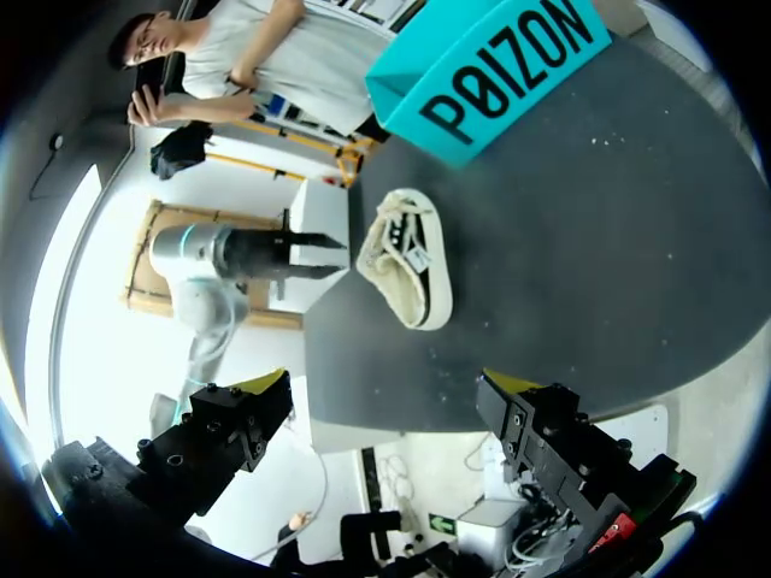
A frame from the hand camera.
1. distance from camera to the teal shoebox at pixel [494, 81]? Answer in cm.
~23.1 centimeters
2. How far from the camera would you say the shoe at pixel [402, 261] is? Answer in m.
~0.344 meters
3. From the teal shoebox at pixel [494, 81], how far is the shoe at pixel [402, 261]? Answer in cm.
~28.8 centimeters
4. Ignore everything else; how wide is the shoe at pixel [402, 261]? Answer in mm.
~134 millimeters
